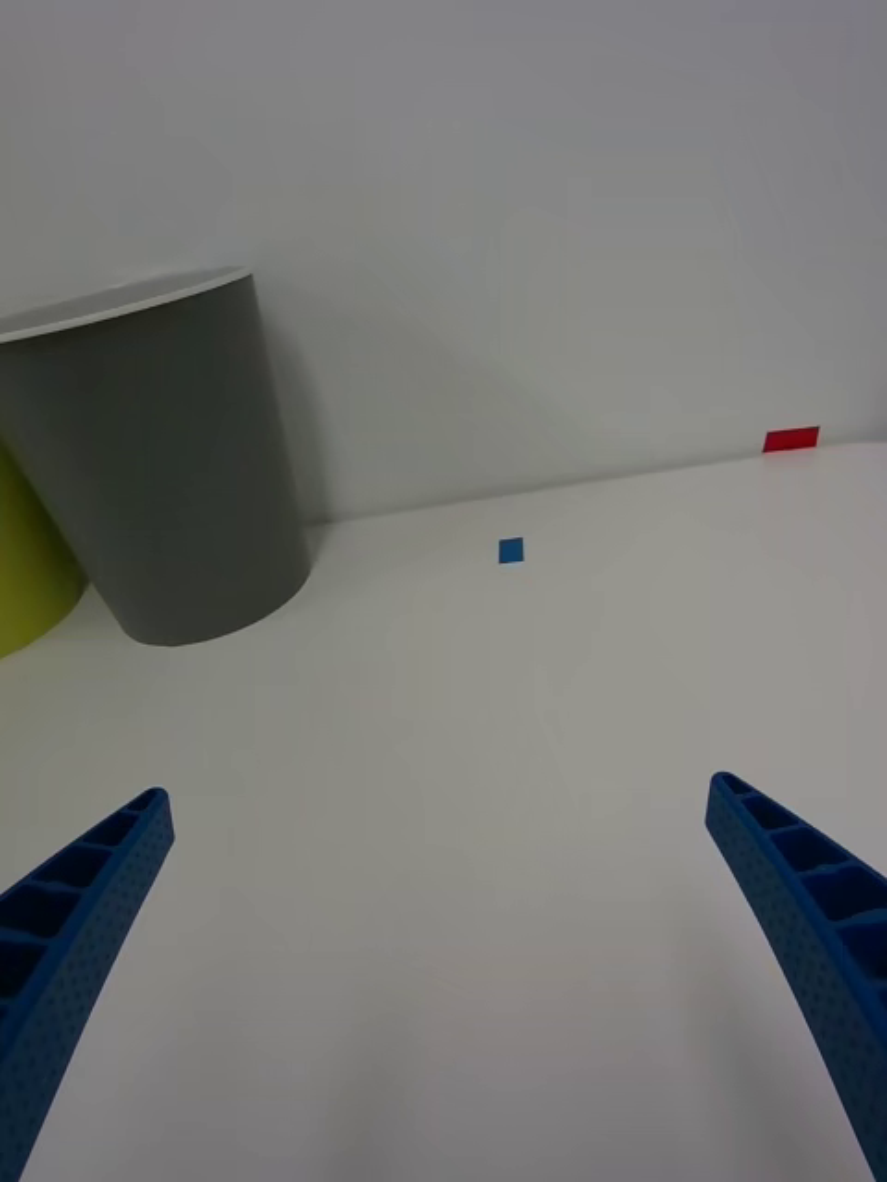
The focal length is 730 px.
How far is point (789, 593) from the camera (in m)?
0.447
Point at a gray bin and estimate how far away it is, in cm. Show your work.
Pixel: (167, 462)
Edges: (34, 490), (285, 436)
Size in pixels = √((285 − 34)² + (490 − 436)²) = 257 px
True size ≈ 17.0 cm
Distance from the camera = focal length × true size / size in pixels = 730 × 17.0 / 257 = 48.3 cm
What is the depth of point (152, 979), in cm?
29.8
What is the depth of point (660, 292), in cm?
55.7
